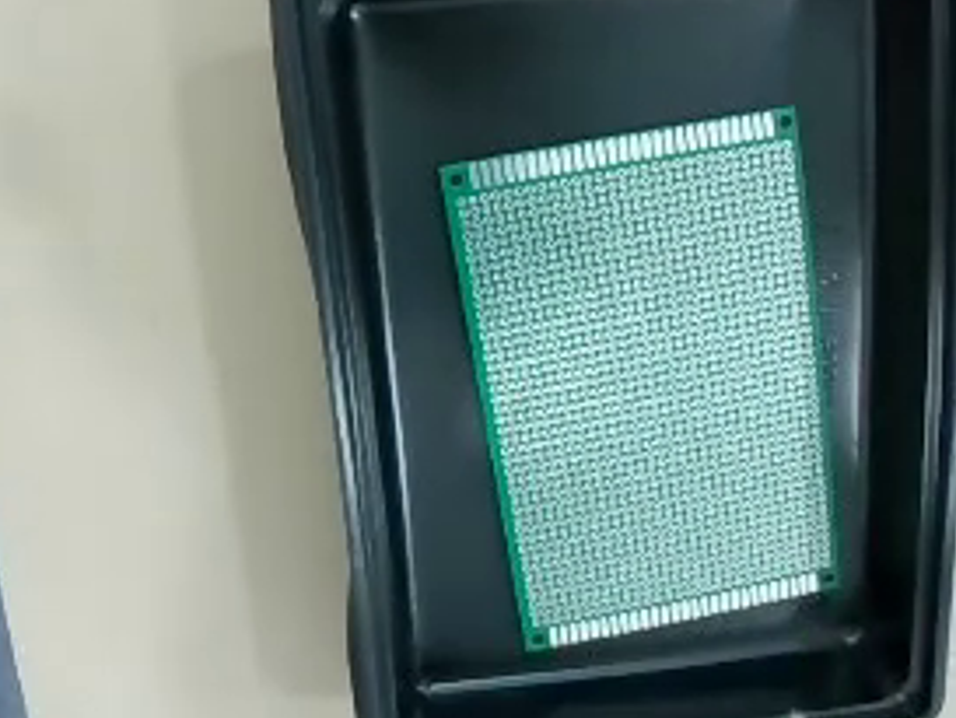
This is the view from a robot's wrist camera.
How far is the black ESD tray from me, looking through this camera?
(A) 455 mm
(B) 258 mm
B
Hey, how wide's the green board located at (635, 267)?
(A) 80 mm
(B) 20 mm
(C) 40 mm
A
What is the distance between the camera and the green board located at (635, 267)?
(A) 462 mm
(B) 275 mm
B
